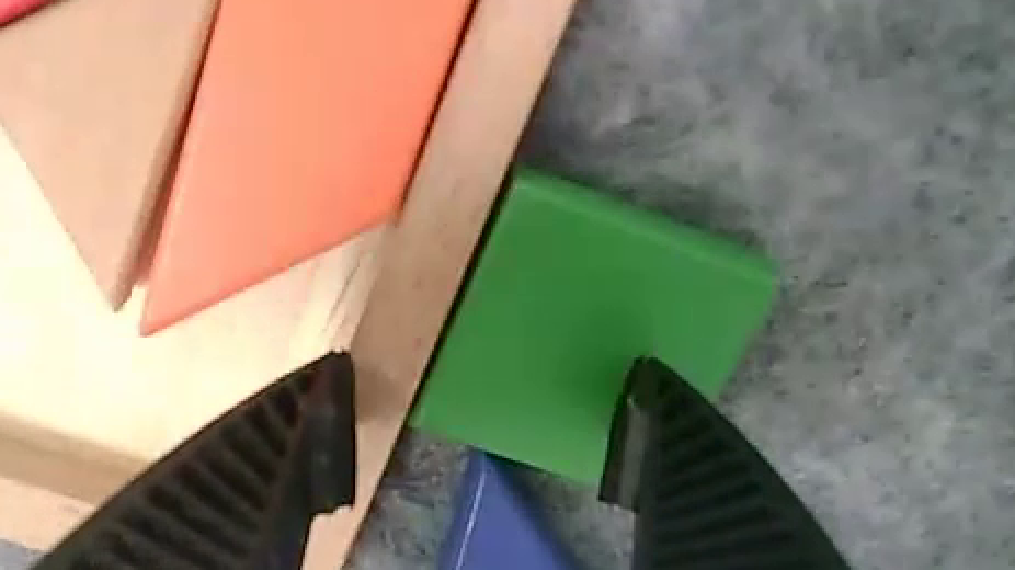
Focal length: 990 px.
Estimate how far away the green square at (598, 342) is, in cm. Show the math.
Real size ≈ 3.5 cm
Opposite edges: (545, 470), (653, 211)
Size in pixels = √((653 - 545)² + (470 - 211)²) = 281 px
Depth = focal length × real size / size in pixels = 990 × 3.5 / 281 = 12.3 cm
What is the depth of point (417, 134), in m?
0.111
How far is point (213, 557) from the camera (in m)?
0.090
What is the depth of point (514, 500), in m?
0.130
